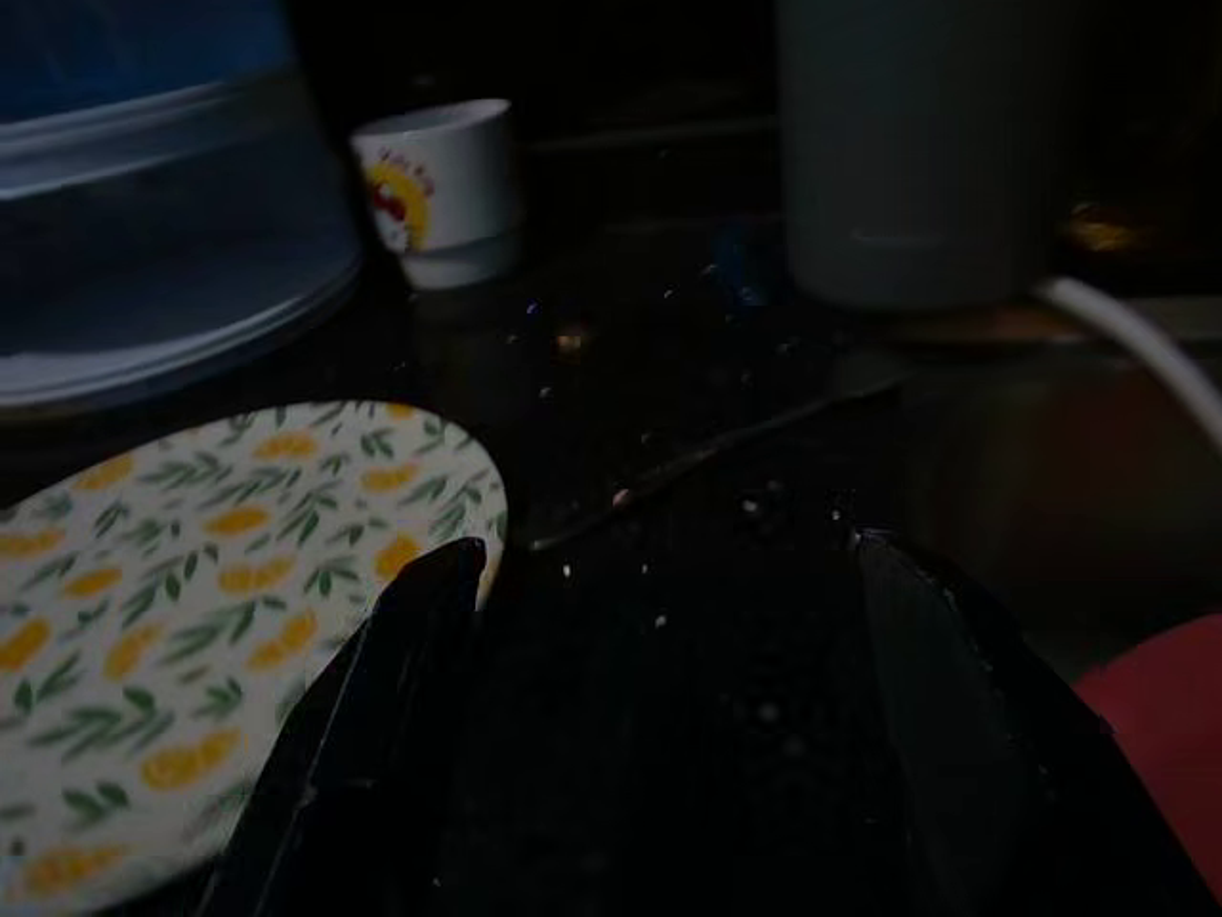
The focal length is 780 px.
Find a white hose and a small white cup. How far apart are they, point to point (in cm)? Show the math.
White hose: pixel (1089, 304), depth: about 31.4 cm
Small white cup: pixel (434, 163), depth: about 38.3 cm
Offset in the image plane: about 29.5 cm
Depth offset = 38.3 - 31.4 = 6.9 cm
Total distance = sqrt(offset in the image plane^2 + depth offset^2) = sqrt(29.5^2 + 6.9^2) = 30.3 cm
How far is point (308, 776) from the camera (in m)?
0.067
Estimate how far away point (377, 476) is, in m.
0.263
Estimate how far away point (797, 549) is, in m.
0.210
